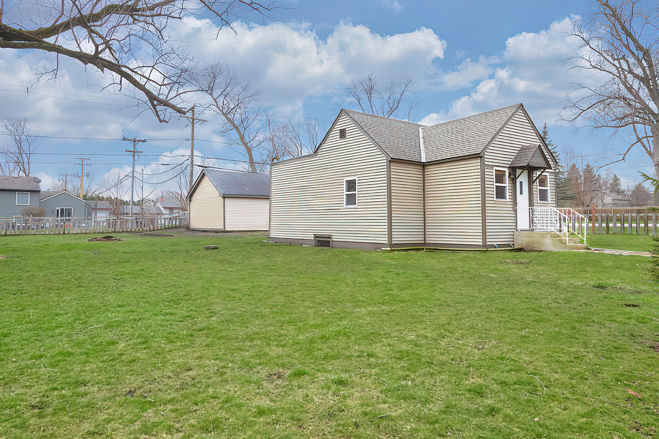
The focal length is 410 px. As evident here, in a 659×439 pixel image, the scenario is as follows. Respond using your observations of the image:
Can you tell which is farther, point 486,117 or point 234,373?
point 486,117

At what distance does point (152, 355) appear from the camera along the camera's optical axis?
197 inches

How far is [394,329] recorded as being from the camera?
6.17 m

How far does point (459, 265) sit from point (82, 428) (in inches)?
428

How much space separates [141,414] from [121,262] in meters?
10.9

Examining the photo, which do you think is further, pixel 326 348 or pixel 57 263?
pixel 57 263

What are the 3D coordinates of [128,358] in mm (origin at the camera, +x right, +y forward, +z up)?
(-2390, 4892, -1635)

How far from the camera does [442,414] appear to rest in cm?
368

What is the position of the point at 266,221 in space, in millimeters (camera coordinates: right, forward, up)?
(-5287, 34266, -120)

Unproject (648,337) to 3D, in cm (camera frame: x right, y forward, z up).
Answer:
(432, 590, -159)

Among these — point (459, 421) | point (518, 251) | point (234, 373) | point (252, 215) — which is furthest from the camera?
point (252, 215)

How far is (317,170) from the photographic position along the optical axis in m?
20.1

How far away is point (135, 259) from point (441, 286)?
10260mm

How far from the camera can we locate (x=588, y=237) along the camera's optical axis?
70.0ft

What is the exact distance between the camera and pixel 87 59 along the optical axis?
9.02 metres

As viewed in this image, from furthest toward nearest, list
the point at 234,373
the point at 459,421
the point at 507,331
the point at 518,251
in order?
the point at 518,251
the point at 507,331
the point at 234,373
the point at 459,421

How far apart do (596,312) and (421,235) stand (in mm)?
10640

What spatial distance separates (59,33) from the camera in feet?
28.7

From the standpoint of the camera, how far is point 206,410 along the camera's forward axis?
3692mm

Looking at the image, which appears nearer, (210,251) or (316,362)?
(316,362)

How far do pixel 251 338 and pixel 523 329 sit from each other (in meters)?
3.89

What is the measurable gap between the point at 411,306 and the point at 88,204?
51775mm

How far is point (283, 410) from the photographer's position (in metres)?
3.71
